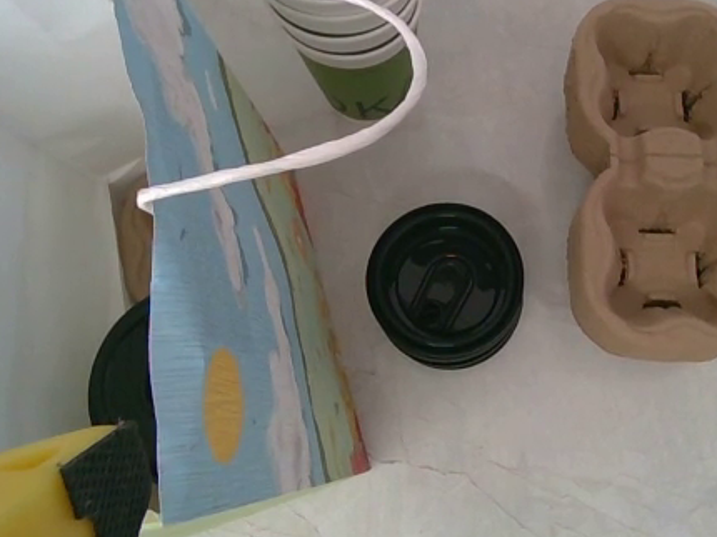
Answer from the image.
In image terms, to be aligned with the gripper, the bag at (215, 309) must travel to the right.
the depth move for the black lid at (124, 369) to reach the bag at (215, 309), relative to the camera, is closer
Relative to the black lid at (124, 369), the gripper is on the right.
